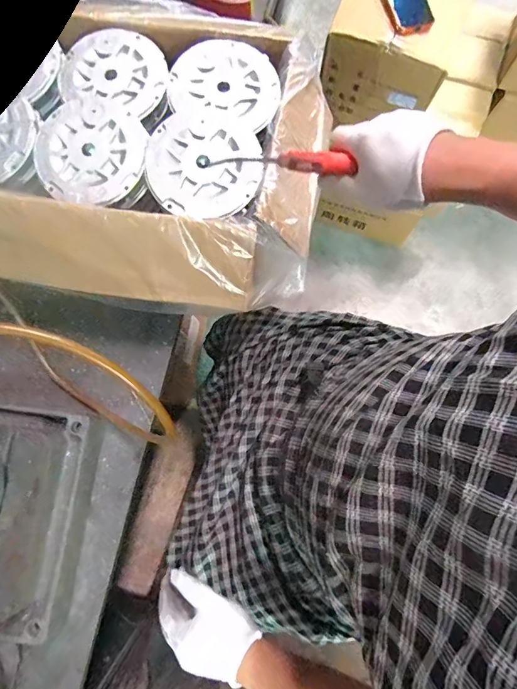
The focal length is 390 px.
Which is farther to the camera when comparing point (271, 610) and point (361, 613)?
point (271, 610)

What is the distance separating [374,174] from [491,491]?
0.277 meters

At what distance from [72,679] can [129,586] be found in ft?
0.826

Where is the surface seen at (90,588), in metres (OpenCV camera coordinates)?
(-0.243, 0.354, 0.558)

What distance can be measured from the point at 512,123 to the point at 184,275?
107.5 cm

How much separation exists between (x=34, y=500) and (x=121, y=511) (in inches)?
4.78

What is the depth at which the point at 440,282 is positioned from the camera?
1.292 m

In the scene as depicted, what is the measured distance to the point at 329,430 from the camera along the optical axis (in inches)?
13.97

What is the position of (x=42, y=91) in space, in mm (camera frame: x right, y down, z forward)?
(-271, -318, 485)

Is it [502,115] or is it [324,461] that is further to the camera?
[502,115]

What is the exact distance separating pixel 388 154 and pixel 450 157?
51 mm

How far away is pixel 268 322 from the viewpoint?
643mm

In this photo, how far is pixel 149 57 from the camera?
489 millimetres

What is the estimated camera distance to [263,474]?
500mm

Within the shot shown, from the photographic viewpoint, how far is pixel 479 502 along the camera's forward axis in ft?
0.638

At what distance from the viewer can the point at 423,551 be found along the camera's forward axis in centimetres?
22.5

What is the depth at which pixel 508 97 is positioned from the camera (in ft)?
3.208

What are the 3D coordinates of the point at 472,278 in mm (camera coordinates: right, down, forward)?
(745, -230, 1340)

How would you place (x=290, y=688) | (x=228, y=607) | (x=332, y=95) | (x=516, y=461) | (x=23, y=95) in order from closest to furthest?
1. (x=516, y=461)
2. (x=290, y=688)
3. (x=228, y=607)
4. (x=23, y=95)
5. (x=332, y=95)

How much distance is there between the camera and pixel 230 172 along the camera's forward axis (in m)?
0.458

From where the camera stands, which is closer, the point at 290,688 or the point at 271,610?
the point at 290,688

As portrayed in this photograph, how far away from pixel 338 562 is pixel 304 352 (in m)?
0.297

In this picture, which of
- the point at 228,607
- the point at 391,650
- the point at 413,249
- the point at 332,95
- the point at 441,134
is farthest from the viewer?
the point at 413,249
